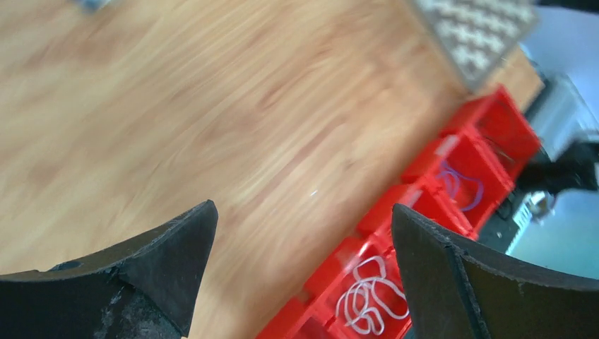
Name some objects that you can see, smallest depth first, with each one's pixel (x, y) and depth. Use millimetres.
red plastic bin: [314, 317], 378 mm
red plastic bin: [378, 219], 442 mm
red plastic bin: [431, 203], 465 mm
white cable: [365, 288], 476 mm
red plastic bin: [465, 172], 550 mm
purple cable: [448, 171], 561 mm

